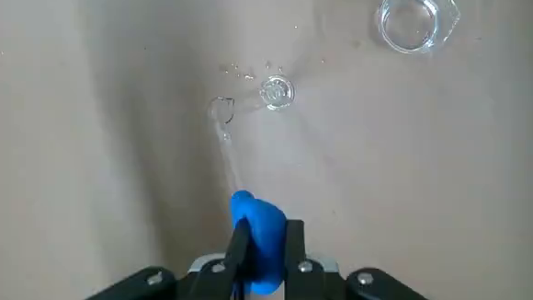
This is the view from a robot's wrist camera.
what in-plane offset gets the end effector aligned with the pipette in the wrist cam view
(in millimeters) Answer: Move 6 mm to the left and 11 mm up.
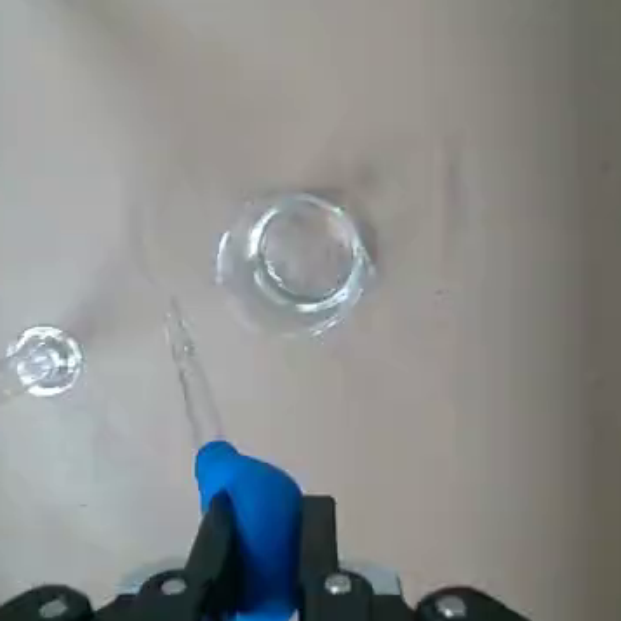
what in-plane offset gets the end effector aligned with the pipette near (x=225, y=453) in the wrist cam view
(in millimeters) Answer: Move 12 mm to the left and 16 mm up.
